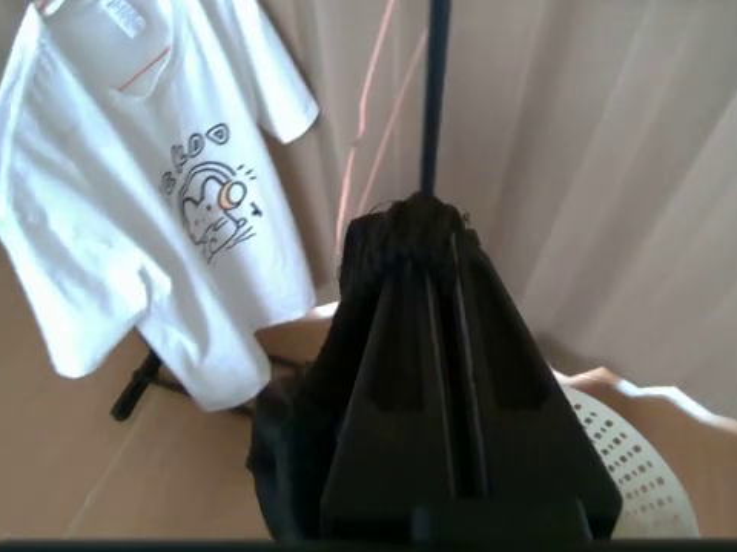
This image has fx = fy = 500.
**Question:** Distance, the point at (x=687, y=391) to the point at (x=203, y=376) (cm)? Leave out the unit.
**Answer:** 116.9

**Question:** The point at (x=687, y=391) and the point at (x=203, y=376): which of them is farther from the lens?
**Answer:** point at (x=687, y=391)

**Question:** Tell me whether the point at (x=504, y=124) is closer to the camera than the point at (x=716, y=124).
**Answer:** No.

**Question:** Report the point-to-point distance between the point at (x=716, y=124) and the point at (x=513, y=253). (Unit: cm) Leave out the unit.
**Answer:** 46.2

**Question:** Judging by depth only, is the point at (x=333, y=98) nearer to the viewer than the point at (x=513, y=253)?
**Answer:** Yes.

